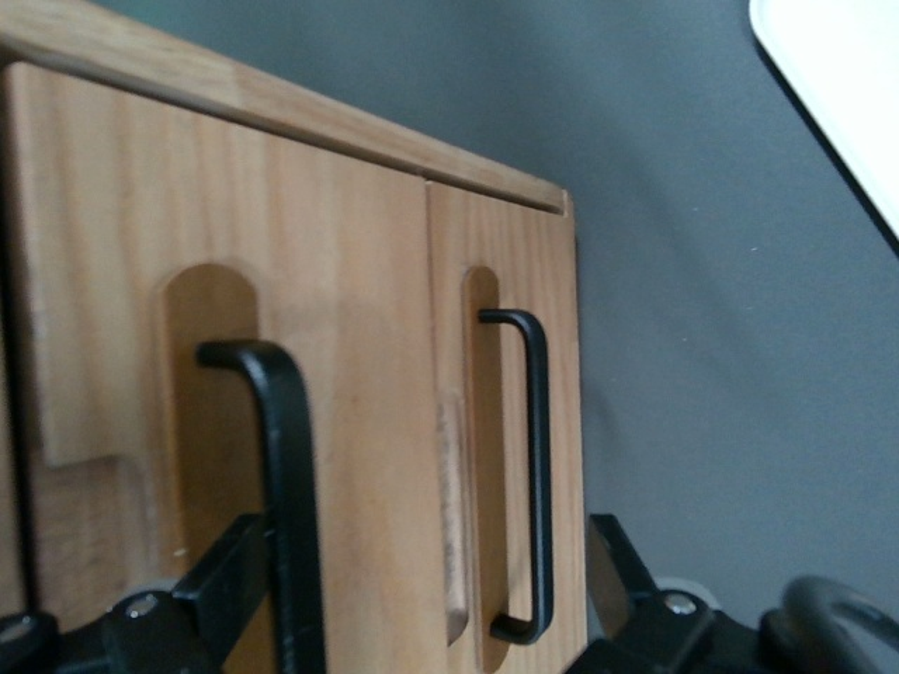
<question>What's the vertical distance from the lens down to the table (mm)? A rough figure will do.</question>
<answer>Approximately 357 millimetres.</answer>
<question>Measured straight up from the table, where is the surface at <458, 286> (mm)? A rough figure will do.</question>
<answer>Approximately 154 millimetres.</answer>
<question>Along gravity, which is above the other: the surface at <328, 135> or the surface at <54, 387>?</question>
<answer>The surface at <54, 387>.</answer>
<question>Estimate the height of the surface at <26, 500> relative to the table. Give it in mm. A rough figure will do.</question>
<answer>Approximately 315 millimetres.</answer>
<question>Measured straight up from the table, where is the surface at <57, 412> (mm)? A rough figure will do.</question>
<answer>Approximately 310 millimetres.</answer>
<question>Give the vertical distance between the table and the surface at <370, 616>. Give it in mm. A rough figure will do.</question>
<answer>Approximately 221 millimetres.</answer>
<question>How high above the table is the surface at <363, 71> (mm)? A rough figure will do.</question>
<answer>Approximately 0 millimetres.</answer>
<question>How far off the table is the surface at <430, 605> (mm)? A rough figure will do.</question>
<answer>Approximately 186 millimetres.</answer>
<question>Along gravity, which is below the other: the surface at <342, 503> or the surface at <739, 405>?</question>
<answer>The surface at <739, 405>.</answer>
